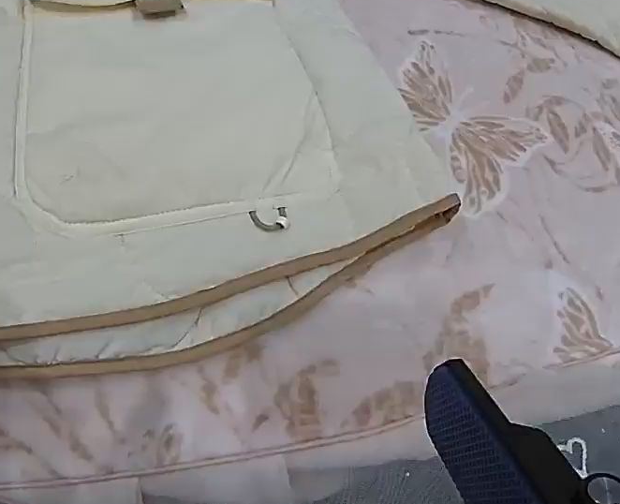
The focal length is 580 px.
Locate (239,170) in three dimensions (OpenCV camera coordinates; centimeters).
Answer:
(-3.3, -3.8, 26.8)

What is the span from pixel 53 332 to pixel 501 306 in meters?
0.218

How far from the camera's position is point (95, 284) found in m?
0.229

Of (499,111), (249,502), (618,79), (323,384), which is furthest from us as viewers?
(618,79)

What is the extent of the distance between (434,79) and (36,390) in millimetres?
303

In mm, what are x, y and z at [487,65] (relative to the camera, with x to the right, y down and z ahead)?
(134, -131, 395)

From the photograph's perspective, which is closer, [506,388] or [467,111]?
[506,388]

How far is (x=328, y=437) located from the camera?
24.9cm

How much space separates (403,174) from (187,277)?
0.395 feet

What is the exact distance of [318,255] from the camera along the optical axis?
267mm

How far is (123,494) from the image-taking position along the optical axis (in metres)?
0.221

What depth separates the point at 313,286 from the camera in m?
0.268

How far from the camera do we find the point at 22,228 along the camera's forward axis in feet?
0.748

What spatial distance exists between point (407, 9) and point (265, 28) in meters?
0.147

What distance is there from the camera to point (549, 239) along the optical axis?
32.2 cm

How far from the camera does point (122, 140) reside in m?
0.257

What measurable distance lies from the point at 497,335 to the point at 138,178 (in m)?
0.194

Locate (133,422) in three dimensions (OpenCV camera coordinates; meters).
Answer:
(-0.073, 0.074, 0.234)

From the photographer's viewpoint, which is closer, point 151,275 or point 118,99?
point 151,275

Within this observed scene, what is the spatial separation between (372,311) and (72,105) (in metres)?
0.178

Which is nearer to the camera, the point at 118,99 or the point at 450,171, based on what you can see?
the point at 118,99

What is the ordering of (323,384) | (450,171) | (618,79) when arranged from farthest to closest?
(618,79) > (450,171) > (323,384)

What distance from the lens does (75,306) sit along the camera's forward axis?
223 millimetres
